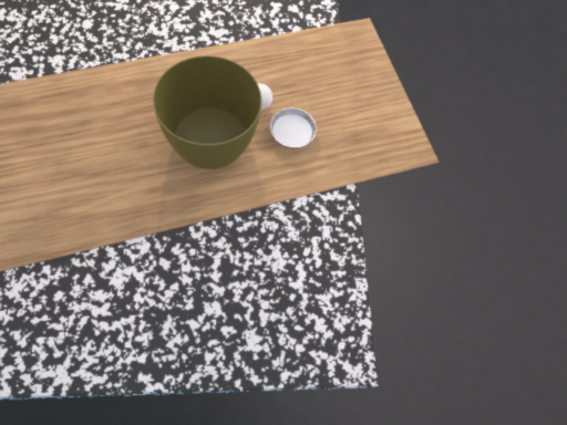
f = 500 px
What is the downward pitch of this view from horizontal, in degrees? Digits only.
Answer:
66
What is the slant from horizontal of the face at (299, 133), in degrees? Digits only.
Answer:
0
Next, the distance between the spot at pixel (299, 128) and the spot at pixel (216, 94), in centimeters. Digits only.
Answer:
13
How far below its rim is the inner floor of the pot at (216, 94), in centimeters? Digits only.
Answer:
10
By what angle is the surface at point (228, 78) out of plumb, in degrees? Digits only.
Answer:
7
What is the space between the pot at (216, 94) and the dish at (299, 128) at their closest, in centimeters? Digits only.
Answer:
3
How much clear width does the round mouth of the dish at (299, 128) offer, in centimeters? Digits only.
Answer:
7
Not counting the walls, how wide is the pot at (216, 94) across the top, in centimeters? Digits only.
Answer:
14
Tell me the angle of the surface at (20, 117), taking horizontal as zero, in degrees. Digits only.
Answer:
0
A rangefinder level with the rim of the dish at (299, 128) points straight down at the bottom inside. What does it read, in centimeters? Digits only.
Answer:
1
